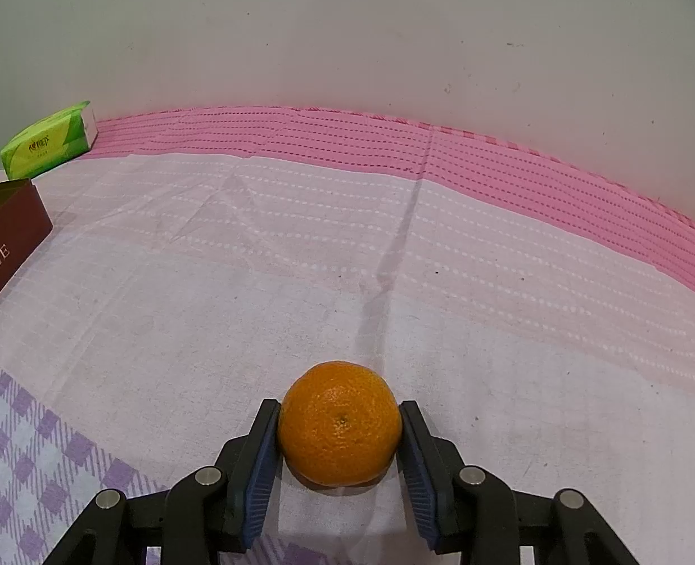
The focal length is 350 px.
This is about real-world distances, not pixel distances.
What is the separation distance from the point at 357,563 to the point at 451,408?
2.72 inches

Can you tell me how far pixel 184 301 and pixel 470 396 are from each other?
141 mm

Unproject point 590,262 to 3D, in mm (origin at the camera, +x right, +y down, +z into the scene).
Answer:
(176, -20, 207)

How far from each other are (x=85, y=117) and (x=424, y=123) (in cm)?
42.2

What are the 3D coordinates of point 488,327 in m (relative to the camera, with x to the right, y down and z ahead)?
(0.068, 0.020, 0.157)

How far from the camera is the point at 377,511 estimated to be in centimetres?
9.7

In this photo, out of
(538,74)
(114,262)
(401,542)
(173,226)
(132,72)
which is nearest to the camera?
(401,542)

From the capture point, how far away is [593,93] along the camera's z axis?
270 mm

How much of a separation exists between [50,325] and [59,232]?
113mm

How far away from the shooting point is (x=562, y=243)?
0.219 meters

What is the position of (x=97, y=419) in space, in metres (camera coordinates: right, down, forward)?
(-0.107, 0.055, 0.111)

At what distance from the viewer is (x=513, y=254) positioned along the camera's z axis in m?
0.201

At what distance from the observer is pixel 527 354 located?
0.480 feet

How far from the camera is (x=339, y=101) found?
370 millimetres

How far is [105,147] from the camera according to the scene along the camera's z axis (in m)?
0.338

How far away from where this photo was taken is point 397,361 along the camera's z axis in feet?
0.462

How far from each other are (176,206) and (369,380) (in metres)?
0.196

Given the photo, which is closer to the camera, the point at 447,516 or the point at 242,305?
the point at 447,516

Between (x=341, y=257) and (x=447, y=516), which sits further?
(x=341, y=257)

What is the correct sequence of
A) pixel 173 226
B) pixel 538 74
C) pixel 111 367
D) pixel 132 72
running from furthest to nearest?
pixel 132 72 > pixel 538 74 > pixel 173 226 > pixel 111 367

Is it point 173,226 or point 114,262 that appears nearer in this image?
point 114,262

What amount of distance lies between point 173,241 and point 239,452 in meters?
0.154

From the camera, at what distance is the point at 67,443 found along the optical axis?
0.100 metres
